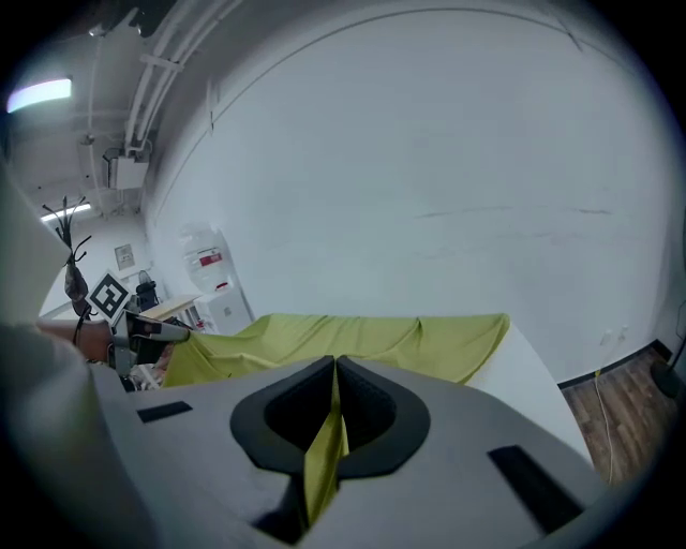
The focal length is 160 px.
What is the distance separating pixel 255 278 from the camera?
3.214ft

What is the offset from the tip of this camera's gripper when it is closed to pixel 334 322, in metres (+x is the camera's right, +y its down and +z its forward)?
(-0.017, 0.109, 0.440)

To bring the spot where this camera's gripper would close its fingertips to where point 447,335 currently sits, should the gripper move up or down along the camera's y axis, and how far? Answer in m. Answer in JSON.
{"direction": "down", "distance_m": 0.101}

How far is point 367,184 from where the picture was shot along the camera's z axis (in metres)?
0.57

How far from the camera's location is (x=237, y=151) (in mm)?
737

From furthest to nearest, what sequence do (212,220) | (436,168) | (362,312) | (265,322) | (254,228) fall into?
(212,220) → (254,228) → (362,312) → (265,322) → (436,168)

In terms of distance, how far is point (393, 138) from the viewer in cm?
47.5

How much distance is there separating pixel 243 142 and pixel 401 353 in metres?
1.25

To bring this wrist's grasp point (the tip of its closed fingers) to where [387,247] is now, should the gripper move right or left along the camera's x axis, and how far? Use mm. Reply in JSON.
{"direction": "right", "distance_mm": 185}

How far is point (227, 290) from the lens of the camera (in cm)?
101.2

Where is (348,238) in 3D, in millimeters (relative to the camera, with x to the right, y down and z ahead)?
(29, -153, 665)

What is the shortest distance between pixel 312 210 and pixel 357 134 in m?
0.37

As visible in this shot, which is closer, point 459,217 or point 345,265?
point 459,217

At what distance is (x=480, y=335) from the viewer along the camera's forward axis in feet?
1.05

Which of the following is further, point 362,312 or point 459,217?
point 362,312

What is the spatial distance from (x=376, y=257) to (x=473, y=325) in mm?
411

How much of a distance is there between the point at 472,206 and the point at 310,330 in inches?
27.82

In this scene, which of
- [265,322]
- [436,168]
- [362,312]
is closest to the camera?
[436,168]

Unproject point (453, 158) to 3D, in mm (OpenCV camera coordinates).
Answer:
(388, -406, 422)

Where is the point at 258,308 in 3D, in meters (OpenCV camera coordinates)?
(-0.584, 0.232, 1.058)

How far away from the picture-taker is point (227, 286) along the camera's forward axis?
1032 mm

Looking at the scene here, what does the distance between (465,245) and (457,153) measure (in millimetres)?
326

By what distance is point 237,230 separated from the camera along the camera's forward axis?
36.19 inches

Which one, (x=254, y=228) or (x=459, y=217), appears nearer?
(x=459, y=217)

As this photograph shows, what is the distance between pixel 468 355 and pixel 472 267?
1.193ft

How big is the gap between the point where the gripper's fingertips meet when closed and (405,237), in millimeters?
565

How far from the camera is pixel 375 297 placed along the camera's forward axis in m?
0.69
